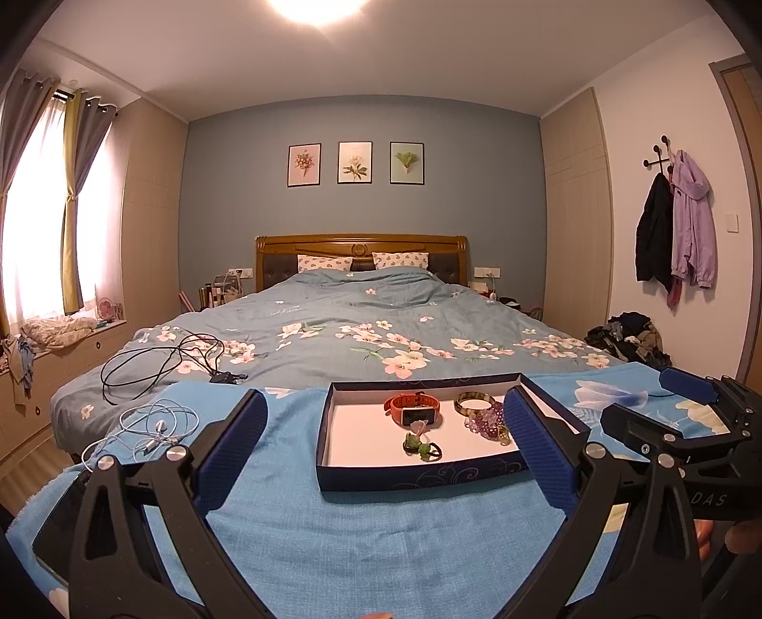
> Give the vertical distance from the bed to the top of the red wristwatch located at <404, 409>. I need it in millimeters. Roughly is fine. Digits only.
29
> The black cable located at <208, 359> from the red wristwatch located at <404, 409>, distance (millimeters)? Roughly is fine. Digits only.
707
